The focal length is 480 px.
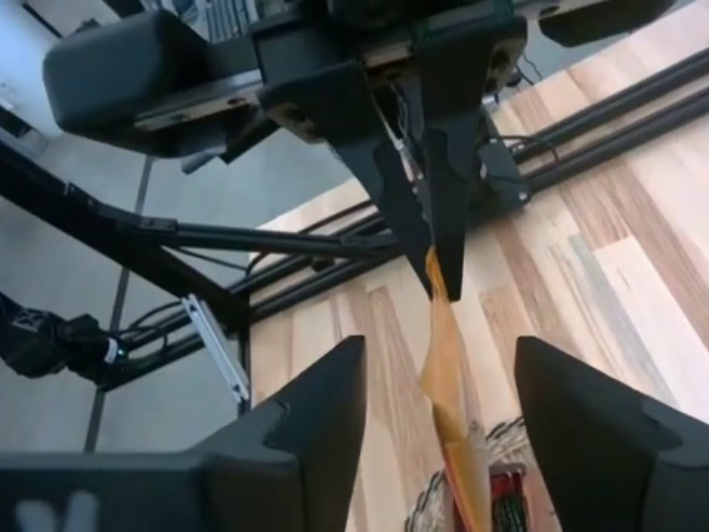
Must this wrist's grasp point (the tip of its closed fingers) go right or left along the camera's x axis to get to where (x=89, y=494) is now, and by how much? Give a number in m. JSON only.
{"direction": "left", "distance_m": 0.040}

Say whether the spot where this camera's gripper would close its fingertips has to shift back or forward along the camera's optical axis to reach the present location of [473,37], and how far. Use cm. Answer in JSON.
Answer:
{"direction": "forward", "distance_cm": 3.2}

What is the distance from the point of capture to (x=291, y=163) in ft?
7.769

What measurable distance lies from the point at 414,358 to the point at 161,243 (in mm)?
308

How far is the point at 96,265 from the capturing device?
9.258 ft

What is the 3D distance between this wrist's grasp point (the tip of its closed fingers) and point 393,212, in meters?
0.061

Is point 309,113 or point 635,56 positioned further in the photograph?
point 635,56

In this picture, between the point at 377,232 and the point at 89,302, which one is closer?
the point at 377,232

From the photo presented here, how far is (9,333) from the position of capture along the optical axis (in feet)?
2.161

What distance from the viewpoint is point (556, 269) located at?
0.500 meters

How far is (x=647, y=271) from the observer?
0.450 metres

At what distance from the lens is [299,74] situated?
143mm

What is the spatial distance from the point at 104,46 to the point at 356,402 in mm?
124

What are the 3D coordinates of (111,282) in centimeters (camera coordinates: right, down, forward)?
(-128.3, 9.1, 264.3)

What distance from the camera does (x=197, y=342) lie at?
2.349 feet

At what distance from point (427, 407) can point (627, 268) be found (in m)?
0.250

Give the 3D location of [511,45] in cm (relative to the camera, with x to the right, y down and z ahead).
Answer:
(4.9, -6.9, 14.5)

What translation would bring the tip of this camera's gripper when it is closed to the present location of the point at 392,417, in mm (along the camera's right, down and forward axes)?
(21, 145, 407)

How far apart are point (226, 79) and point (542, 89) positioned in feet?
1.947

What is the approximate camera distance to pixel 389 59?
0.153 metres

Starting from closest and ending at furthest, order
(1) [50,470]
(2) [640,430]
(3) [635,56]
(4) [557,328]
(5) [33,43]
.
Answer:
1. (1) [50,470]
2. (2) [640,430]
3. (4) [557,328]
4. (3) [635,56]
5. (5) [33,43]

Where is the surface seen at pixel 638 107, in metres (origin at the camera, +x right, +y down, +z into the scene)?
(0.337, -0.189, 0.537)

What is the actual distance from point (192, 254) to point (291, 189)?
1.640 m

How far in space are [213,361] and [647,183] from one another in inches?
23.71

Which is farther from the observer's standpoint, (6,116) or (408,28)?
(6,116)

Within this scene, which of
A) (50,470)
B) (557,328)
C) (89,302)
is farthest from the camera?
(89,302)

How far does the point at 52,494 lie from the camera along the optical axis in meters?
0.038
